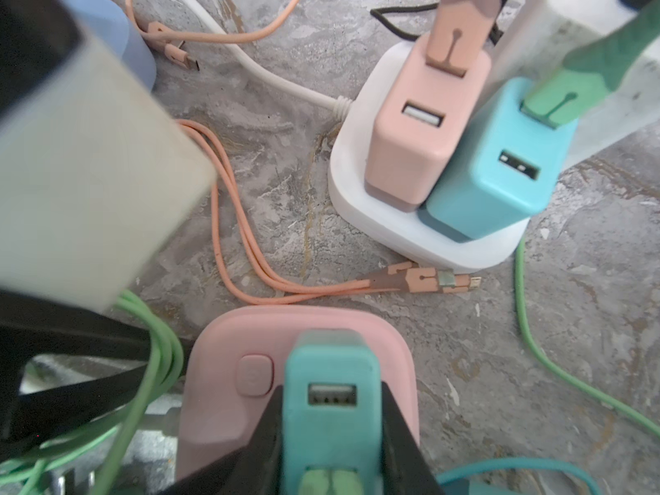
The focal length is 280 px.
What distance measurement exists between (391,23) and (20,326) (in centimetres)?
22.8

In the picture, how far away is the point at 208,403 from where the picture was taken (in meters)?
0.12

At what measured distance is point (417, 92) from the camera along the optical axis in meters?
0.09

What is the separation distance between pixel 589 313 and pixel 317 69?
0.672 feet

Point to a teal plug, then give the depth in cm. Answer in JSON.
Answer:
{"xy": [330, 372], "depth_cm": 7.0}

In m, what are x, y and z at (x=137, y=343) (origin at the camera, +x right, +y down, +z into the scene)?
(-0.071, 0.033, 0.101)

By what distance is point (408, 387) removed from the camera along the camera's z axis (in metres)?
0.11

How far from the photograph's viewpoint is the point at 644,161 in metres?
0.17

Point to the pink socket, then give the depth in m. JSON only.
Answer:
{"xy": [219, 343], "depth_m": 0.118}

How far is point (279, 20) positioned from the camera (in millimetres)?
171

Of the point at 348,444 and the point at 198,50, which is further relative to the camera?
the point at 198,50

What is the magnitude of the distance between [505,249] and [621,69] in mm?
71

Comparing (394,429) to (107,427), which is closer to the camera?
(394,429)

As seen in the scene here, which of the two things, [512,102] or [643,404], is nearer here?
[512,102]

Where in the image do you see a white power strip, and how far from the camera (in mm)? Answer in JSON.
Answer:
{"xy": [437, 248], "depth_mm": 125}

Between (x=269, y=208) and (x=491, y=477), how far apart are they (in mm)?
171

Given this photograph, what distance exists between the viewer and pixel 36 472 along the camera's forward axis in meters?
0.12

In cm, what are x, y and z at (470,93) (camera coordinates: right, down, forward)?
(4.3, -4.4, 8.5)

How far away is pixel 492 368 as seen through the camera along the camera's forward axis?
0.486ft

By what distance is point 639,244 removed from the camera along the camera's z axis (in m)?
0.16
